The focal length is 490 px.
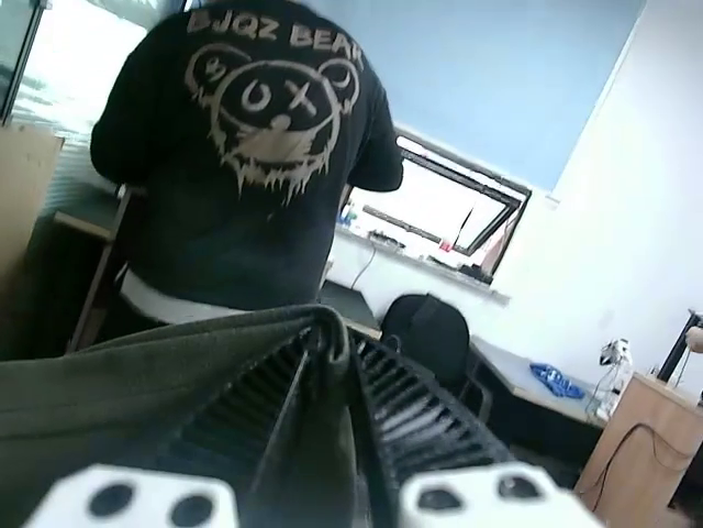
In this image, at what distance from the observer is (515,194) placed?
2282 millimetres

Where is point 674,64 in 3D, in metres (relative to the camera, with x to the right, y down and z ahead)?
(1.409, -0.903, 2.236)

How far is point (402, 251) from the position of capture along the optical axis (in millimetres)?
2297

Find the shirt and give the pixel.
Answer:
(133, 385)

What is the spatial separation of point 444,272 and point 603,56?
1.180m

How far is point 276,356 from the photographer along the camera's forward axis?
0.116 metres

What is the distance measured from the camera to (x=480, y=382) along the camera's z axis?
6.844ft

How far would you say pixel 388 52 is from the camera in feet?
6.964

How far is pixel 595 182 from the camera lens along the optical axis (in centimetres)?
230.4

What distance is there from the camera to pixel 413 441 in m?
0.091

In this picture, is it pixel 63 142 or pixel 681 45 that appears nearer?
pixel 63 142

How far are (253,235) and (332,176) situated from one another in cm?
16.0

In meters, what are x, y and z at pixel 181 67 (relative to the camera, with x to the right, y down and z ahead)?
(-0.270, -0.293, 0.741)

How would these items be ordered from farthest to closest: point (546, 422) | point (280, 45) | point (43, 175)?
point (546, 422) → point (43, 175) → point (280, 45)

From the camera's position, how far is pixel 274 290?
32.32 inches

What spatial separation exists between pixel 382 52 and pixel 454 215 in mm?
777

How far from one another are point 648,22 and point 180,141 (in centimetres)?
228.2

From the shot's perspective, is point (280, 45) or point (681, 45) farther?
point (681, 45)
